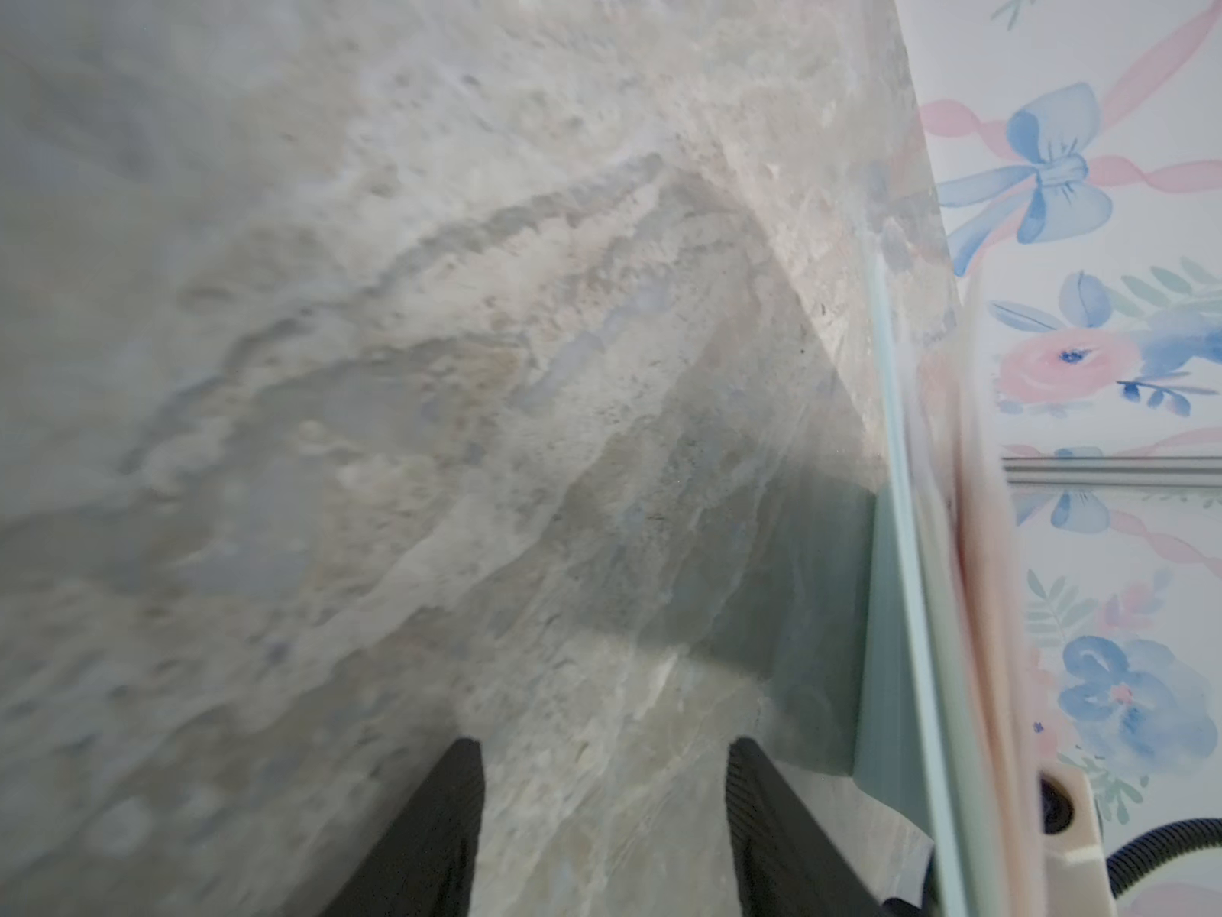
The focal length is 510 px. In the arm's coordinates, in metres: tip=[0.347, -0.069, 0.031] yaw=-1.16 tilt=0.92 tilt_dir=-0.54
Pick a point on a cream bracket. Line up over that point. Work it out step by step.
Cream bracket: at (1074, 808)
Where the gripper would land: (538, 722)
Error right in the picture ≈ 0.198 m
Error up in the picture ≈ -0.072 m
Picture right, in the arm's axes = (cos(yaw), sin(yaw)) = (cos(-1.16), sin(-1.16)) = (0.399, -0.917)
Picture up, in the arm's axes = (-sin(yaw), cos(yaw)) = (0.917, 0.399)
Move = error right × picture right + error up × picture up = 0.198 × (0.399, -0.917) + (-0.072) × (0.917, 0.399) = (0.013, -0.210) m
Goal = tip + move = (0.347, -0.069) + (0.013, -0.210) = (0.360, -0.279) m
Length of the move = √(0.013² + (-0.210)²) = 0.210 m
Lined up before moving (within 0.02 m)? 0.210 ≥ 0.02, so no
